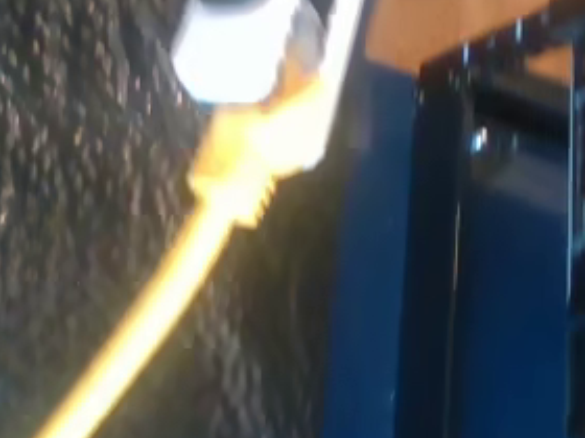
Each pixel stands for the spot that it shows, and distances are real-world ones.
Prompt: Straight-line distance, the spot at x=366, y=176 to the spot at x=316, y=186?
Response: 8.7 centimeters.

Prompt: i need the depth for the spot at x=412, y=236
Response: 74.6 centimeters.

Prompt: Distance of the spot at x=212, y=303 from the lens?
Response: 61.3 centimeters.

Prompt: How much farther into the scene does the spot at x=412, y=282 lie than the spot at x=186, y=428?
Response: 13.8 centimeters.

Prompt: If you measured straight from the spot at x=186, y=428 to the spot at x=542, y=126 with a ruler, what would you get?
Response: 30.5 centimeters.

